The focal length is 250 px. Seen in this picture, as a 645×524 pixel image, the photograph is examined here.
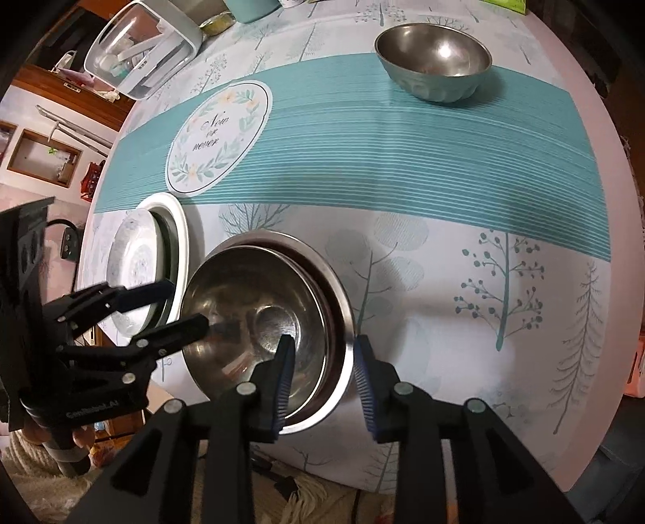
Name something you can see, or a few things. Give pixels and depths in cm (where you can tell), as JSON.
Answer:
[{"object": "lone steel bowl", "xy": [433, 60]}, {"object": "larger white plate", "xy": [177, 225], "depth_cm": 25.2}, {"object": "small patterned white plate", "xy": [133, 274], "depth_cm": 28.7}, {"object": "white lidded container", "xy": [141, 53]}, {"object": "round printed mat", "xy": [219, 136], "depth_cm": 27.2}]

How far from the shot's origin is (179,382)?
25.7 cm

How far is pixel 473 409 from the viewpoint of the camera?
6.1 cm

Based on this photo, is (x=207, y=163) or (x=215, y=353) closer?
(x=215, y=353)

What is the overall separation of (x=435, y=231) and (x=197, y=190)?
277 millimetres

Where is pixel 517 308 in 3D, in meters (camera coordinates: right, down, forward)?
(0.153, 0.024, 0.149)

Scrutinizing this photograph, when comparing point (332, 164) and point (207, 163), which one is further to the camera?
point (207, 163)

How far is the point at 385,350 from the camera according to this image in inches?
7.20

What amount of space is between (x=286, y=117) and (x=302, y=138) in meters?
0.046

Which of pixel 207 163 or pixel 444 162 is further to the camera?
pixel 207 163

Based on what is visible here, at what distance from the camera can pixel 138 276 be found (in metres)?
0.281

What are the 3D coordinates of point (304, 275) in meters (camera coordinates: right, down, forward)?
(-0.011, -0.001, 0.140)

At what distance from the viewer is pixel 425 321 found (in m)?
0.175

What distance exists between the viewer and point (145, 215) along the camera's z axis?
0.854 ft

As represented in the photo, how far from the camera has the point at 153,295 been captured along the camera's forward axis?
168 millimetres

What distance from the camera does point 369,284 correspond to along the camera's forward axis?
192 mm

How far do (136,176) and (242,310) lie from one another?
0.431 m

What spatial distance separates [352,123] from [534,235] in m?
0.199
